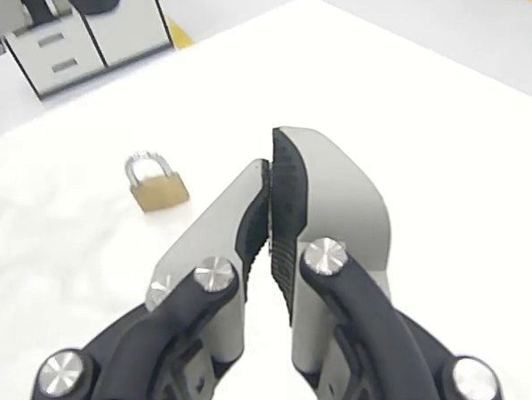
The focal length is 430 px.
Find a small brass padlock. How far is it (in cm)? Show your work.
Location: (158, 192)
Edge pixels: (131, 192), (172, 171)
Span in the image = √((172 − 131)² + (192 − 171)²) = 46 px
Real span ≈ 4.3 cm
Depth = focal length × real span ÷ span in the image = 430 × 4.3 ÷ 46 = 40.2 cm
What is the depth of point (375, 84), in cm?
44.3
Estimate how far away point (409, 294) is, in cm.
26.8
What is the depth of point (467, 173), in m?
0.33
